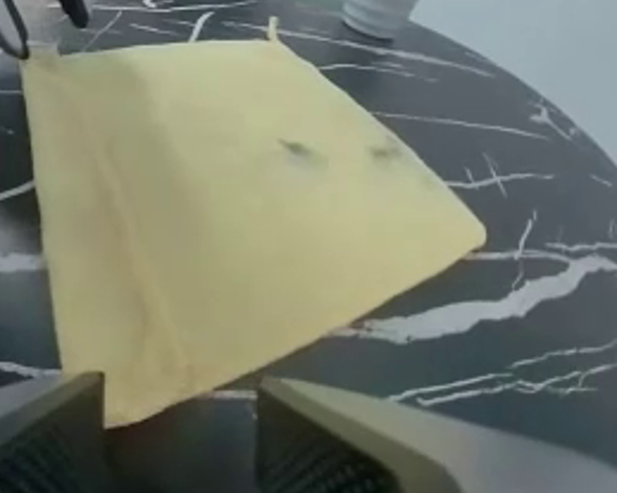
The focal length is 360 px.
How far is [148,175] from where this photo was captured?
0.180 m

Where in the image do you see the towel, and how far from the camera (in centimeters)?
[222,186], 19.2 centimeters

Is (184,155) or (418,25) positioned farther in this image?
(418,25)

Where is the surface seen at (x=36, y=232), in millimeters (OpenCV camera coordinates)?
(-125, -4, 135)

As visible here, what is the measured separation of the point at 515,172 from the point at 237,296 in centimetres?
28.1

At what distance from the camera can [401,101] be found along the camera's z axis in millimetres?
328

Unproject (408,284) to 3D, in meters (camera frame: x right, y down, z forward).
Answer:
(0.052, 0.020, 0.195)

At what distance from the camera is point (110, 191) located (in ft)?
0.539

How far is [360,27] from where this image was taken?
1.400 feet

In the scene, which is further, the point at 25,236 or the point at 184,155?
the point at 184,155

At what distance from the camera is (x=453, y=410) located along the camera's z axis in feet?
0.529

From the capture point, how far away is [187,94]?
236 mm

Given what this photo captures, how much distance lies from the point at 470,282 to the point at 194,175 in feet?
0.551

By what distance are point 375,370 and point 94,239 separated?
13.9cm

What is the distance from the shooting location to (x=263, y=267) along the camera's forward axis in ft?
0.559

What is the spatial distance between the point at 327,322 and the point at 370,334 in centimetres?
2.1

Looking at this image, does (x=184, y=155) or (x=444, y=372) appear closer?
(x=444, y=372)

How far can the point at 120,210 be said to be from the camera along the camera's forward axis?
160 millimetres
